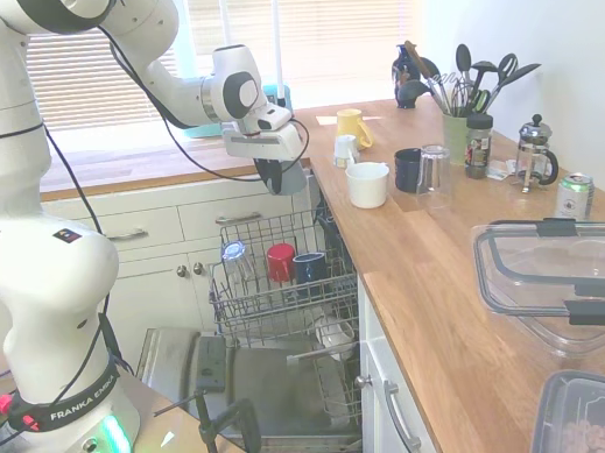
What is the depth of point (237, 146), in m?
1.059
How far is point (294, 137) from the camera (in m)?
0.983
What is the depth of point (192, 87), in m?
0.867
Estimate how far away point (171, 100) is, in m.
0.871
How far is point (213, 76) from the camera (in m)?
0.866
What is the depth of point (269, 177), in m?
1.082
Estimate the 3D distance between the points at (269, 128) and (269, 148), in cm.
6.6
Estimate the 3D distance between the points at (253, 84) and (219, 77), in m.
0.075
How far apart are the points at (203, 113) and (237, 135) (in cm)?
17.6
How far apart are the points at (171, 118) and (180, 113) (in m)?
0.024
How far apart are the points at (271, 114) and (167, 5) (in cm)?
33.5
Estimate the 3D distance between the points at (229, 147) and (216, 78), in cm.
24.8
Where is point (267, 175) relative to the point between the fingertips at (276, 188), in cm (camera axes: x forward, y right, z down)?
-2.5, -1.9, -3.1
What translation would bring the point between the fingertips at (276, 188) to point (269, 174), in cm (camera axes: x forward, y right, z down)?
-3.3, -1.2, -3.4
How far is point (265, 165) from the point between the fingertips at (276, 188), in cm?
6.7
